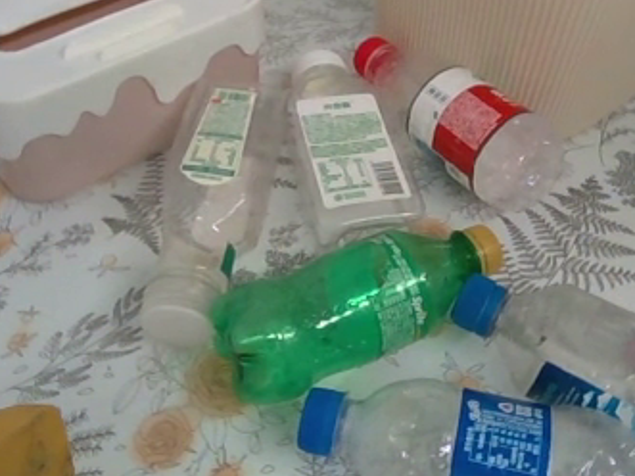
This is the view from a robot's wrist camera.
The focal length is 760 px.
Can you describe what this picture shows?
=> Several plastic bottles, one of them green and the others clear, lie close together on a patterned surface with a pink and white container and a beige ribbed object behind them.
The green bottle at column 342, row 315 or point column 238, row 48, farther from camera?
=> point column 238, row 48
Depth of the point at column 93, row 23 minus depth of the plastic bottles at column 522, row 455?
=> 125 millimetres
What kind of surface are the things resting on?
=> They are on a pale surface printed with flowers and leaves.
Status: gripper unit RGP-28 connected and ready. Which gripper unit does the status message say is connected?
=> RGP-28
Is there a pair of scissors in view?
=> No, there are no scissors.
